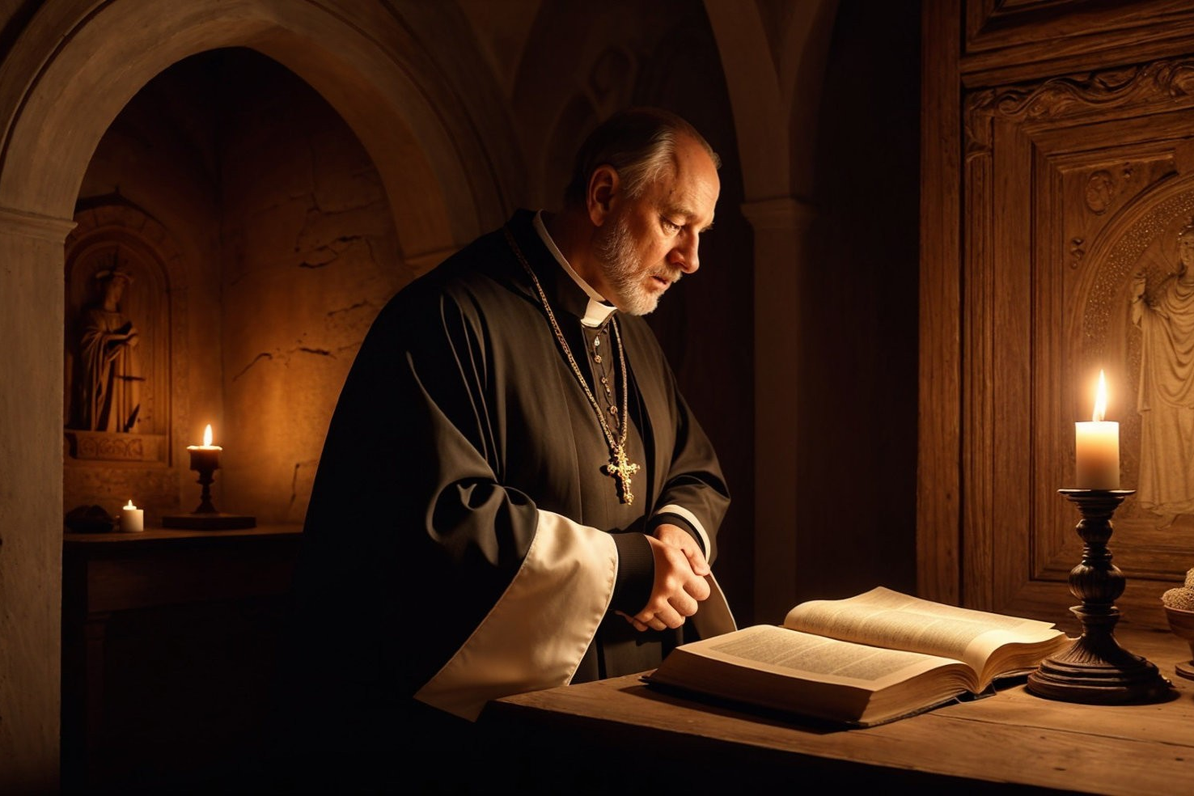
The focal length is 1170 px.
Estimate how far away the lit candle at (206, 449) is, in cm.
506.6
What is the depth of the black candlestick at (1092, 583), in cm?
174.6
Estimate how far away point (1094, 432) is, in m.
1.668
